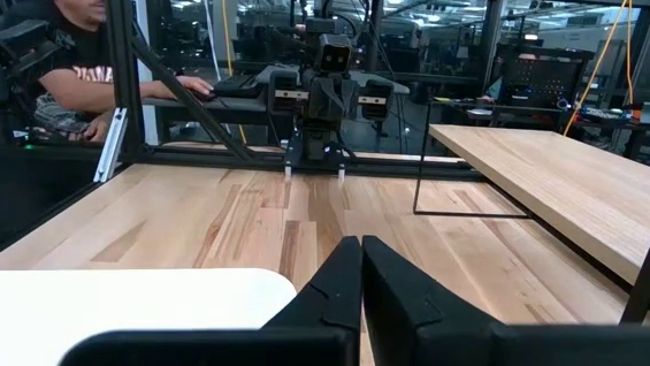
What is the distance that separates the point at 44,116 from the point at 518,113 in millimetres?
2330

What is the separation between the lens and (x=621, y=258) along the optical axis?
210 mm

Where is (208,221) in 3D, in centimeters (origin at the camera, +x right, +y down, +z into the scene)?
(-16.7, 5.5, 53.5)

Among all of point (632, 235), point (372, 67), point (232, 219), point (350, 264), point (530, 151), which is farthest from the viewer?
point (372, 67)

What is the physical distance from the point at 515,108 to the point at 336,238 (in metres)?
2.126

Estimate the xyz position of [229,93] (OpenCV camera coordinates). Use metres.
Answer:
(-0.317, -0.296, 1.240)

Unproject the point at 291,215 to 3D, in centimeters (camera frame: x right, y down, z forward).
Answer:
(-5.1, 5.0, 57.0)

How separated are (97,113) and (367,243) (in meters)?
0.873

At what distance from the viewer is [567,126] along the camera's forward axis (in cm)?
228.3

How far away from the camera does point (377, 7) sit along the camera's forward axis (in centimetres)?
149.2

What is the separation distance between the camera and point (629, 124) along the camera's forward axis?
241.9 centimetres

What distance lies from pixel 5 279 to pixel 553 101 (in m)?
2.631

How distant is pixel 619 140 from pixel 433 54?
5.621 ft

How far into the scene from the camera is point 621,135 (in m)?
2.768

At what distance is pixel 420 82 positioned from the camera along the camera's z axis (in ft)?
12.076

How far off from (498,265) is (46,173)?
832 mm

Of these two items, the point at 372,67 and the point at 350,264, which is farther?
the point at 372,67

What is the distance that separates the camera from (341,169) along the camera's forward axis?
0.756 m

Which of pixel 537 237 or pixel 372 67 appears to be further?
pixel 372 67

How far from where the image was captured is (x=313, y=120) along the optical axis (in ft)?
2.430

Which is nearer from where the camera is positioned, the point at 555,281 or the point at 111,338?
the point at 111,338

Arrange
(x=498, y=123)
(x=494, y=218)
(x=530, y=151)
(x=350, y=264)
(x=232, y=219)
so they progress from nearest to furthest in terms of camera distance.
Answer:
1. (x=350, y=264)
2. (x=530, y=151)
3. (x=232, y=219)
4. (x=494, y=218)
5. (x=498, y=123)

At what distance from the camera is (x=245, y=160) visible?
76.8cm
